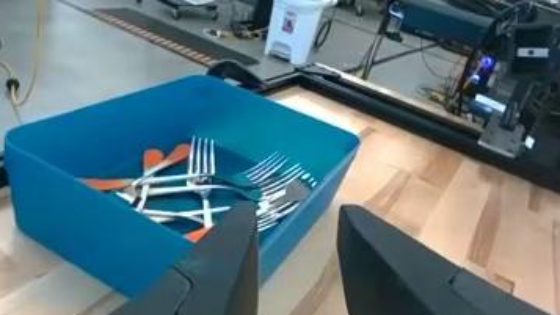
Which is closer to the camera if you compare the spot at x=58, y=47 and the spot at x=178, y=2? Tell me briefly.
Answer: That's the spot at x=58, y=47.
Roughly how far is the spot at x=127, y=57 from the spot at x=262, y=314 in the actual scene? Tell me briefly.
Answer: Roughly 3.323 metres.
Compare the spot at x=127, y=57 with the spot at x=471, y=27: which one is closer to the camera? Tell me briefly.
Answer: Looks like the spot at x=471, y=27.
